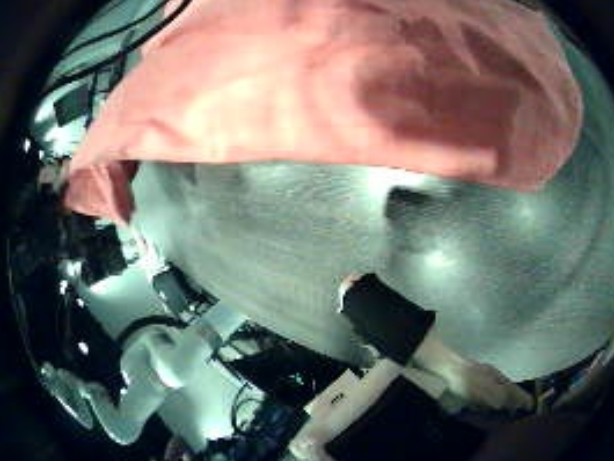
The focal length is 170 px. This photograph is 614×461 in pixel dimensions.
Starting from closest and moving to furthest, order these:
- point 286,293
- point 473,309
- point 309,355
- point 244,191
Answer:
point 473,309, point 244,191, point 286,293, point 309,355

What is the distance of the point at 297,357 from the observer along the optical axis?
1.329ft

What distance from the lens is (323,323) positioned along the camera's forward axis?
19.4 cm

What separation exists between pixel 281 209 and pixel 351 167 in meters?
0.072

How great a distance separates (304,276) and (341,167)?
0.366 ft

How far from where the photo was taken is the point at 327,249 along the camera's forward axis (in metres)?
0.145

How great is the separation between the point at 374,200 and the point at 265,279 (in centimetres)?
16.4

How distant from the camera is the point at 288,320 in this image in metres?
0.234

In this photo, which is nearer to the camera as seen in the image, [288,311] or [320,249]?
[320,249]

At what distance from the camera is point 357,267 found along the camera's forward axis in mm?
137

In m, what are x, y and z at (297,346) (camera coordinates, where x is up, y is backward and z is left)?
(-0.314, -0.420, 0.031)

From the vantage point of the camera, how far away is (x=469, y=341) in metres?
0.103

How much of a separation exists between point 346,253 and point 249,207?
0.107m

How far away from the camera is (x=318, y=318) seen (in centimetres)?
19.4

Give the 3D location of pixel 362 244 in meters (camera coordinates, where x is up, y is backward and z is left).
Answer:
(-0.010, -0.126, -0.041)

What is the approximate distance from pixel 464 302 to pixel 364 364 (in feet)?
0.557

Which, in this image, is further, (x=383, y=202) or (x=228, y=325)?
(x=228, y=325)

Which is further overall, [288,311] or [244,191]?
[288,311]

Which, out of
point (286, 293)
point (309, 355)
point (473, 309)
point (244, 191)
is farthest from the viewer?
point (309, 355)

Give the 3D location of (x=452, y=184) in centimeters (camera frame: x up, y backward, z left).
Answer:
(2.8, -7.9, -8.4)

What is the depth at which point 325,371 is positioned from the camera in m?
0.395

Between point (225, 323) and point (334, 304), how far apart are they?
0.401 m

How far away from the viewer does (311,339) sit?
226mm
